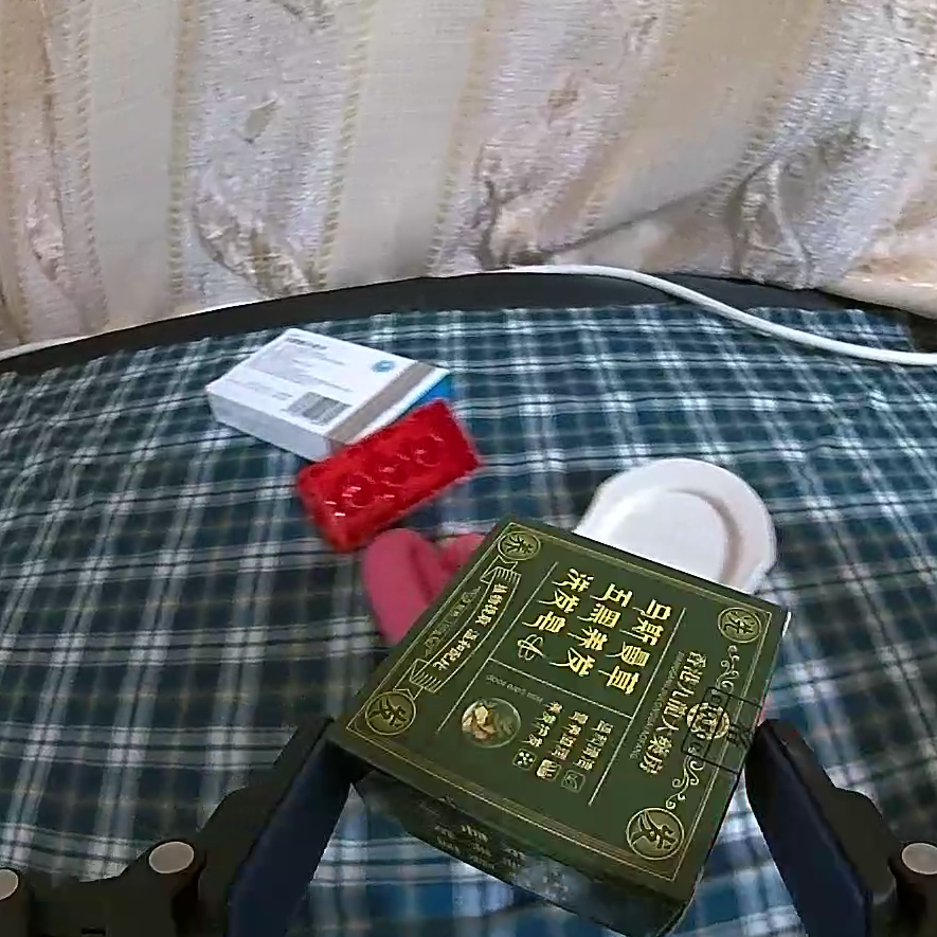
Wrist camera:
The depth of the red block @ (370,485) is 22.5 cm.
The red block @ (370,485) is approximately 3.1 cm in width.
